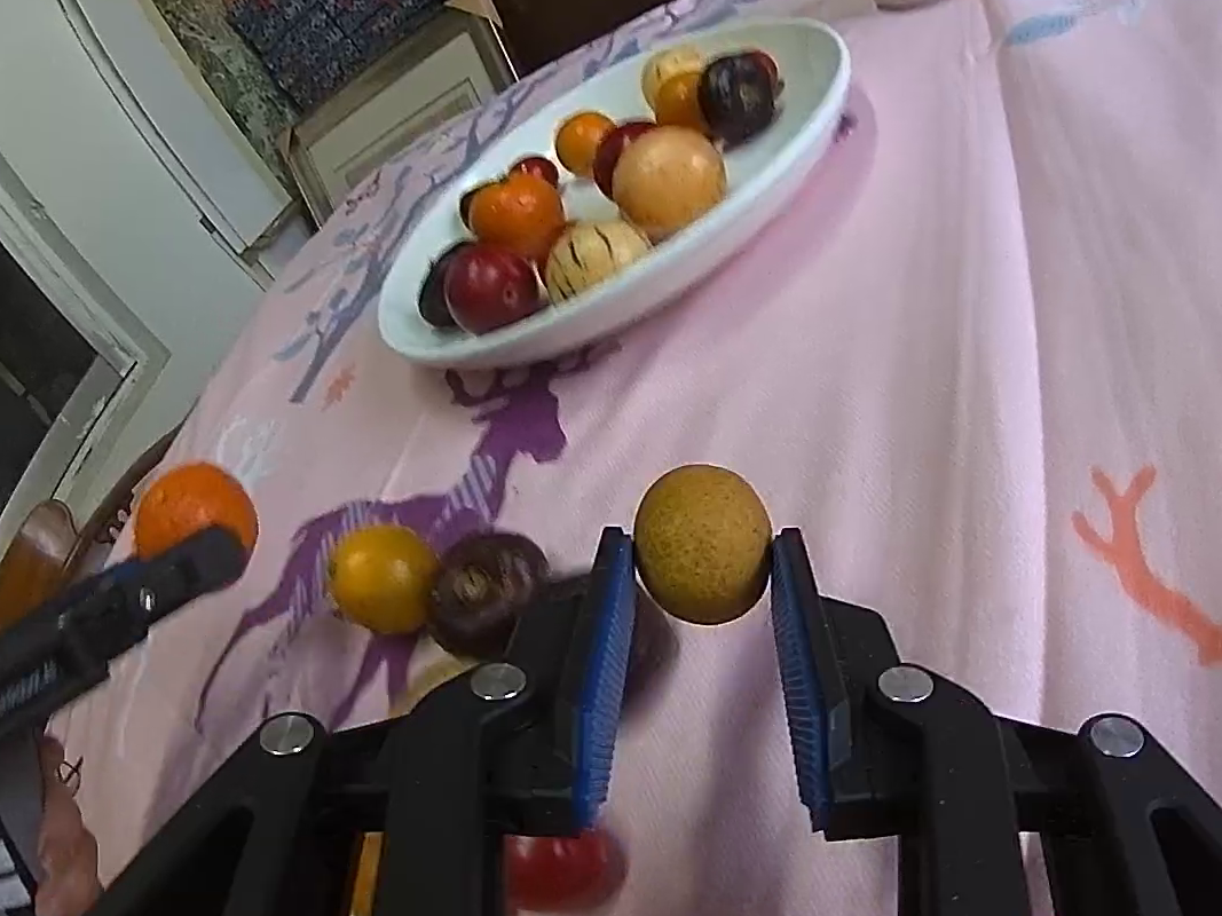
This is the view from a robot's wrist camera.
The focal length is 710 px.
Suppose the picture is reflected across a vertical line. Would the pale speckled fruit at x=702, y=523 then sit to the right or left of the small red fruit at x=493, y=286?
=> left
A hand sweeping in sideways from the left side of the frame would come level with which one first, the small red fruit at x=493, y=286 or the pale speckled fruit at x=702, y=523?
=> the small red fruit
